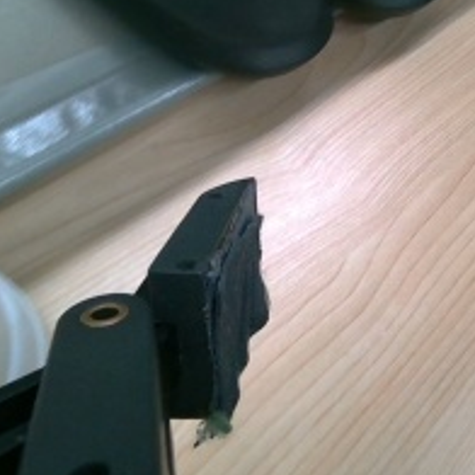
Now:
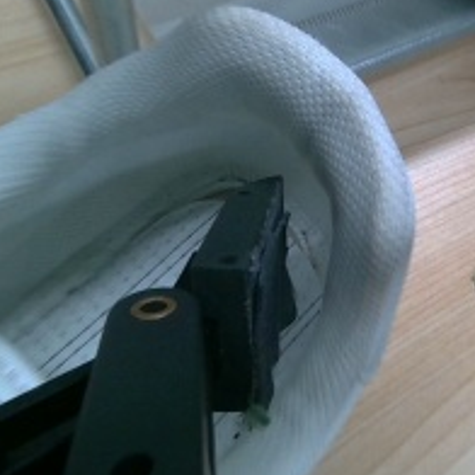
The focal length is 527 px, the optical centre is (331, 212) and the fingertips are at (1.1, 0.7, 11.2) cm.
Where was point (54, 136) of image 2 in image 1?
out of view
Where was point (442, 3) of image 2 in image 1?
[145, 80]
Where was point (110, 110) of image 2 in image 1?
out of view
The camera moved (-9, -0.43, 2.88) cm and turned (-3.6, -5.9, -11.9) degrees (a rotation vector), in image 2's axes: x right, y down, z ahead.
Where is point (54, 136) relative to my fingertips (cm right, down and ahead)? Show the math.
Same point in image 1: out of view, so can't triangulate
Estimated depth ≈ 13.3 cm
Right of the camera = (x - centre x) * depth / focal length = (54 - 331) * 13.3 / 527 = -7.0 cm
Down from the camera = (y - centre y) * depth / focal length = (136 - 212) * 13.3 / 527 = -1.9 cm
From the fingertips = (right, down, depth) - fingertips = (-7.0, -1.9, 13.3) - (1.1, 0.7, 11.2) = (-8.1, -2.6, 2.1) cm
Between the fingers? no
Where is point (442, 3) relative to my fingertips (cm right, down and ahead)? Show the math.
Same point in image 1: (145, 80)
Lens distortion: small
Without the rotation = (145, 80) rotated by (3.6, 5.9, 11.9) degrees = (235, 19)
Parallax in x = 235 - 442 = -207 px
Pixels from centre = 235 - 331 = -96 px
Depth = (focal length * move right - pixels from centre * move ahead) / parallax = (527 * (-9) - (-96) * 2.88) / (-207) = (-4743 - (-276.48)) / (-207) = -4466.52 / (-207) = 21.6 cm
Right of the camera = (x - centre x) * depth / focal length = (442 - 331) * 21.6 / 527 = 4.5 cm
Down from the camera = (y - centre y) * depth / focal length = (3 - 212) * 21.6 / 527 = -8.6 cm
From the fingertips = (right, down, depth) - fingertips = (4.5, -8.6, 21.6) - (1.1, 0.7, 11.2) = (3.4, -9.3, 10.4) cm
Between the fingers? no
